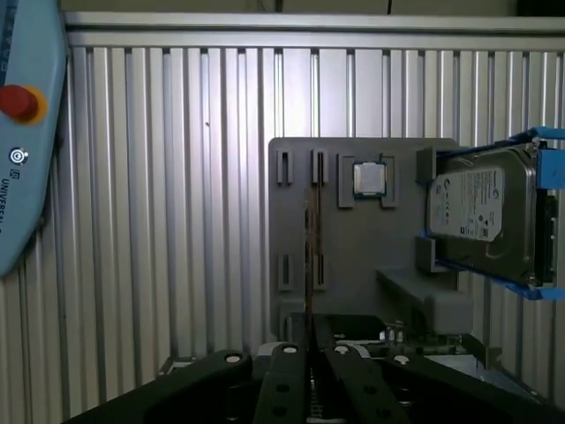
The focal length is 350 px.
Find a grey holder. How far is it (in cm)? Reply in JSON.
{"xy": [353, 256], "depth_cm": 37.6}
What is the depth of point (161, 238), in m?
0.37
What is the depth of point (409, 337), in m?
0.32
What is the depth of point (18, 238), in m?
0.33
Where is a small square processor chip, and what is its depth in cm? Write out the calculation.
Location: (370, 179)
Opposite edges: (369, 162), (369, 195)
Apparent size = 195 - 162 = 33 px
Physical size ≈ 3.4 cm
Distance = focal length × physical size / apparent size = 350 × 3.4 / 33 = 36.1 cm
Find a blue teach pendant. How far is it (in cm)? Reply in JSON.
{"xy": [22, 132], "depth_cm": 32.7}
